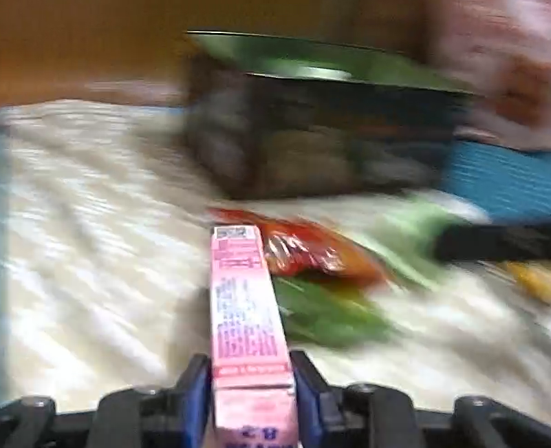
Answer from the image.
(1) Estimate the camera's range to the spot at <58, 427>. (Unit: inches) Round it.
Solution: 3 inches
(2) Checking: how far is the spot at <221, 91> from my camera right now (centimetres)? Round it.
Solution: 31 centimetres
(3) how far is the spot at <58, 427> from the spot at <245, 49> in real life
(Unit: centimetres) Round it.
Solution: 35 centimetres
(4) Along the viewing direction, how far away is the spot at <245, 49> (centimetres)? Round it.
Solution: 39 centimetres
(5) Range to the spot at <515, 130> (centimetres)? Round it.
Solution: 51 centimetres
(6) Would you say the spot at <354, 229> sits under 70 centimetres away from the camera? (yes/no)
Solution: yes
